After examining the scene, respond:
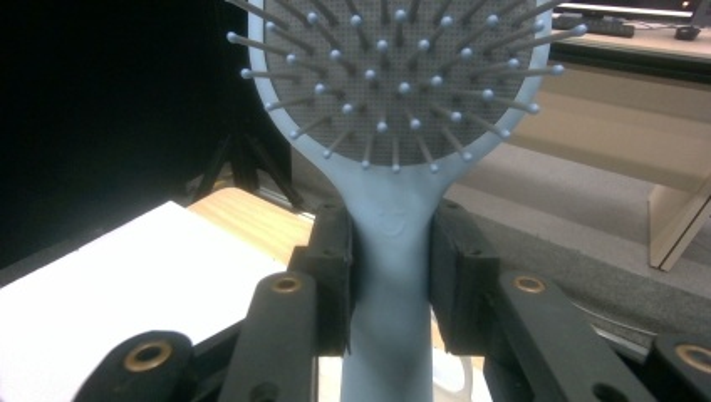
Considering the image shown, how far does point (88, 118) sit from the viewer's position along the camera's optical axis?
100.6cm

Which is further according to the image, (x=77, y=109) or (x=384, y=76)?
(x=77, y=109)

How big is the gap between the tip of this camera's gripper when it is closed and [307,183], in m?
1.931

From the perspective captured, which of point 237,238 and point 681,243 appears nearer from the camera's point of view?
point 237,238

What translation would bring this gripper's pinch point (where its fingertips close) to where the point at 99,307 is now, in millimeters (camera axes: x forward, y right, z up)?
(251, -265, -101)

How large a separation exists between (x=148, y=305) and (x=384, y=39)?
0.389 meters

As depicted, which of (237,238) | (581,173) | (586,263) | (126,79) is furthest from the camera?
(581,173)

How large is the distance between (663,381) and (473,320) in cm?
3.1

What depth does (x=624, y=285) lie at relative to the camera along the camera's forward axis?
1356 millimetres

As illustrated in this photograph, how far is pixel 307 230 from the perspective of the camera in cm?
50.7

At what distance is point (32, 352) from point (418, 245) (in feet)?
1.313

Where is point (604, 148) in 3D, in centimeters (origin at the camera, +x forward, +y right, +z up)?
(135.5, 93.4, 19.8)

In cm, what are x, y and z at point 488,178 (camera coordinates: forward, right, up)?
(198.4, 72.9, 12.3)

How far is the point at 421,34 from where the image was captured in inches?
3.02

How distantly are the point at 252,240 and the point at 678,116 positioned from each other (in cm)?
142.1

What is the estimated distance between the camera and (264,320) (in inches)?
2.37

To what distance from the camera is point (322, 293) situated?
0.252 ft

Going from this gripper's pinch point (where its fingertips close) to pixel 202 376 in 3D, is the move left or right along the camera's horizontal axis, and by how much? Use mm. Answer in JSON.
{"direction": "left", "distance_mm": 35}

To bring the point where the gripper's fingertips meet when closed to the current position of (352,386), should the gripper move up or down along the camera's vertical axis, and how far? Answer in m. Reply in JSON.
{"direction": "down", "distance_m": 0.045}

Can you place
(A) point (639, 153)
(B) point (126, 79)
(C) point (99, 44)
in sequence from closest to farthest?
(C) point (99, 44)
(B) point (126, 79)
(A) point (639, 153)

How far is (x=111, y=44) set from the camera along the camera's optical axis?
38.92 inches

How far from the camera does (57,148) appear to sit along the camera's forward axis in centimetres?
96.7

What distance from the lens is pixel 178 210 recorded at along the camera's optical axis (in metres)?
0.500

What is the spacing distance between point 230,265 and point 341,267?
377 millimetres

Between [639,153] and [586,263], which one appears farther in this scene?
[586,263]

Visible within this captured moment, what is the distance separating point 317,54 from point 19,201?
3.974 feet

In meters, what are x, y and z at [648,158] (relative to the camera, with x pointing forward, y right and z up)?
(1.285, 1.042, 0.152)
